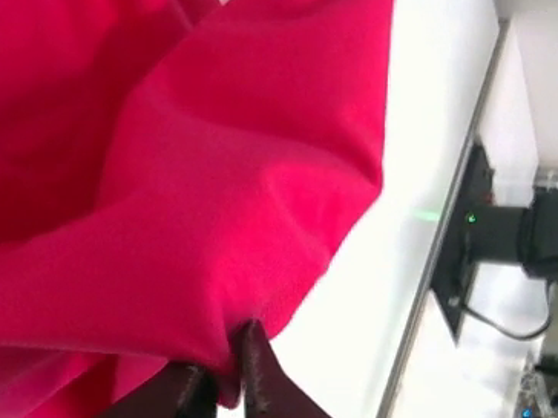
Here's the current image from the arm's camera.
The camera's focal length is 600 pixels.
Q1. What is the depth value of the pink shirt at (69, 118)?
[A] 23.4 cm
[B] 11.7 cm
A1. [A]

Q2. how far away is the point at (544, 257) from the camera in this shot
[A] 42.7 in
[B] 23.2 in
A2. [B]

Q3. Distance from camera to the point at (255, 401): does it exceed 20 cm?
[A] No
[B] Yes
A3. [A]

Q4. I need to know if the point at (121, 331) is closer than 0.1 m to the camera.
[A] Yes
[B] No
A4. [B]

